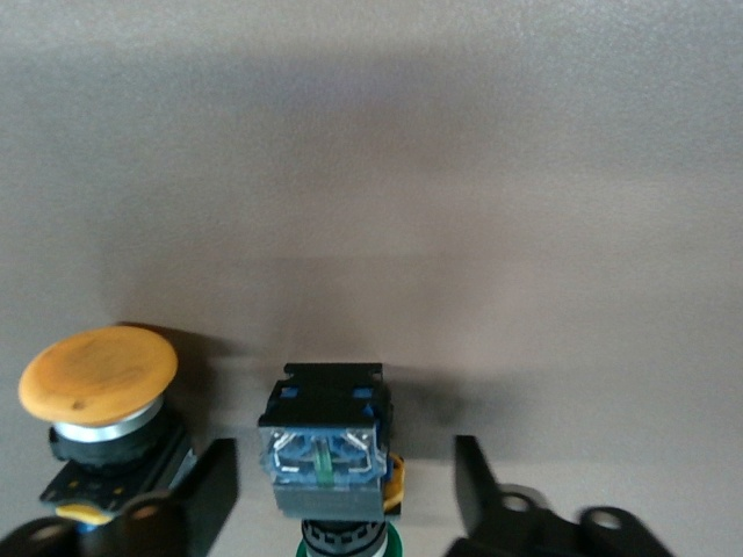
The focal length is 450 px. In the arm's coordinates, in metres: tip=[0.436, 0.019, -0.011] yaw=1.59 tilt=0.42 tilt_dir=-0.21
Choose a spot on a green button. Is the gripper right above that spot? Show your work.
Green button: pixel (324, 447)
Where the gripper would land: (346, 453)
Gap right in the picture ~ 0.000 m
Gap up in the picture ~ 0.034 m
Picture right, in the arm's axes = (cos(yaw), sin(yaw)) = (cos(1.59), sin(1.59)) = (-0.019, 1.000)
Picture up, in the arm's axes = (-sin(yaw), cos(yaw)) = (-1.000, -0.019)
Move = gap right * picture right + gap up * picture up = 0.000 * (-0.019, 1.000) + 0.034 * (-1.000, -0.019) = (-0.034, -0.001) m
New position = tip + move = (0.436, 0.019) + (-0.034, -0.001) = (0.402, 0.018) m
Distance to move = sqrt((-0.034)**2 + (-0.001)**2) = 0.034 m
Lined up (within 0.02 m)? 0.034 >= 0.02, so no
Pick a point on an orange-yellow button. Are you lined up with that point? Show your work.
Orange-yellow button: pixel (100, 374)
Where the gripper would land: (346, 453)
Gap right in the picture ~ -0.064 m
Gap up in the picture ~ 0.052 m
Picture right, in the arm's axes = (cos(yaw), sin(yaw)) = (cos(1.59), sin(1.59)) = (-0.019, 1.000)
Picture up, in the arm's axes = (-sin(yaw), cos(yaw)) = (-1.000, -0.019)
Move = gap right * picture right + gap up * picture up = -0.064 * (-0.019, 1.000) + 0.052 * (-1.000, -0.019) = (-0.051, -0.065) m
New position = tip + move = (0.436, 0.019) + (-0.051, -0.065) = (0.385, -0.046) m
Distance to move = sqrt((-0.051)**2 + (-0.065)**2) = 0.083 m
Lined up (within 0.02 m)? 0.083 >= 0.02, so no
